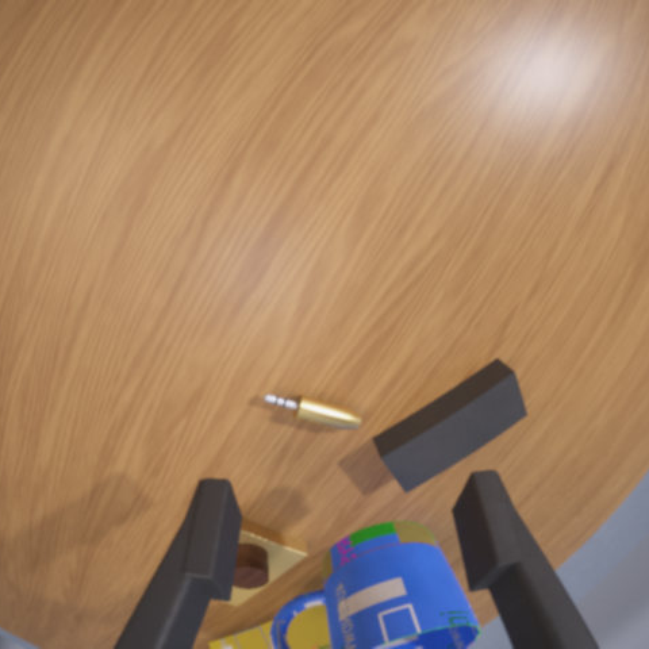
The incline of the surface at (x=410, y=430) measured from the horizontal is 89 degrees.
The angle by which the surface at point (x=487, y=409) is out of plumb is 90 degrees.
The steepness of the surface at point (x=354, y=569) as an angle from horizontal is 87 degrees.
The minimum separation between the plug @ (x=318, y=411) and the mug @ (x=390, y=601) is 0.077 meters.
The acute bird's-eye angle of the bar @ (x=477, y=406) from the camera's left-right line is 31 degrees.
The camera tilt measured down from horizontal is 69 degrees.
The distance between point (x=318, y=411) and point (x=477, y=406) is 0.070 meters.
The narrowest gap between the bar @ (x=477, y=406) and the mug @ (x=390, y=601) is 0.038 meters.
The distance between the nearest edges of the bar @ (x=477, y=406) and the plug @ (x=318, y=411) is 0.015 meters.
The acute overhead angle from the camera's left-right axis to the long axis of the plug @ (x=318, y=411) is 22 degrees.
